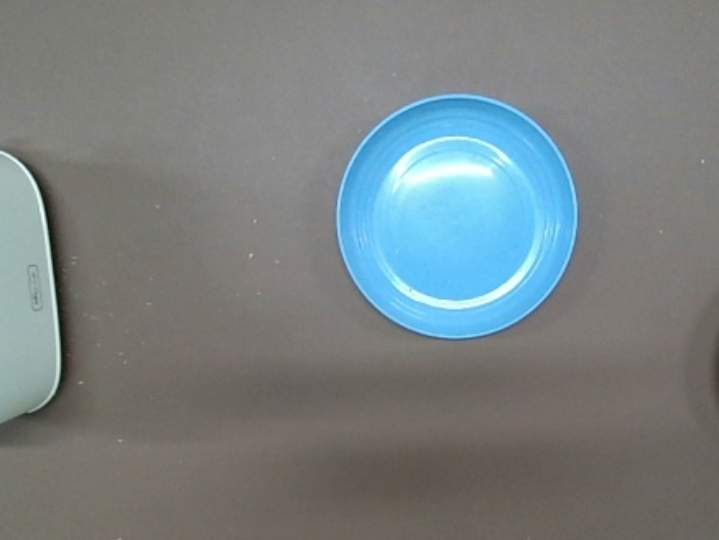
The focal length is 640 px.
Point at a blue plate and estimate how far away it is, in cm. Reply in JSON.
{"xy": [456, 200], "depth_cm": 54.0}
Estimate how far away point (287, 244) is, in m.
0.556
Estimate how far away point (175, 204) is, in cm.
55.1
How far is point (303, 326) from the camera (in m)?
0.569
